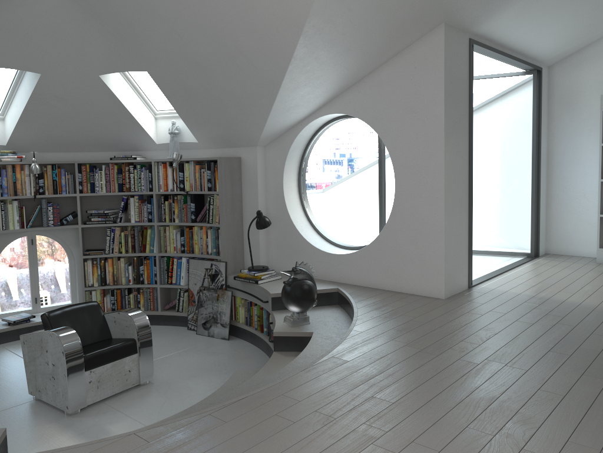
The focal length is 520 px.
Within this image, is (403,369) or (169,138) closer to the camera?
(403,369)

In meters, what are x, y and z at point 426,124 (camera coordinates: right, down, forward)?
(1.13, -0.78, 4.74)

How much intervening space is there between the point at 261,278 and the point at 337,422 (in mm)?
3152

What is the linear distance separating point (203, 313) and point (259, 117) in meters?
2.37

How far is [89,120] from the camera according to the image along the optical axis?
607 centimetres

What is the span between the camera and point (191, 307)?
6249mm

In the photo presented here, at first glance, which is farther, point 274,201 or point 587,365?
point 274,201

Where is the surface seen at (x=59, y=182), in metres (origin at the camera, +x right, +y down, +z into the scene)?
(-2.89, -0.34, 6.22)

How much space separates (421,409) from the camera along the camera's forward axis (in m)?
2.62

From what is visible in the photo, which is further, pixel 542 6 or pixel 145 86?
pixel 145 86

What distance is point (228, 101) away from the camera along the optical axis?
5281mm

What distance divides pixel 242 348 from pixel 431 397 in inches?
125

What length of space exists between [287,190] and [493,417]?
386 cm

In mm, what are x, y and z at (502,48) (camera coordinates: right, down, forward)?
(2140, -1734, 5571)

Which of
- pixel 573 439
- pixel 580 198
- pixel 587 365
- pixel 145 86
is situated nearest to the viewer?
pixel 573 439

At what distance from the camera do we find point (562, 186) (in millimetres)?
6813

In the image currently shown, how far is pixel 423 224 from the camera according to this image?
4.83 m

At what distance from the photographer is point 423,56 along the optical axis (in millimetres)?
4702

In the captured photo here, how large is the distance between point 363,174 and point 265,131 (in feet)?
65.6

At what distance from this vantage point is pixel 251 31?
413 centimetres

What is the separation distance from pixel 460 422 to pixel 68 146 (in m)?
5.65

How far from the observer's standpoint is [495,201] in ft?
89.8

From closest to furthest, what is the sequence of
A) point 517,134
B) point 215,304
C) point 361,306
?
point 361,306
point 215,304
point 517,134
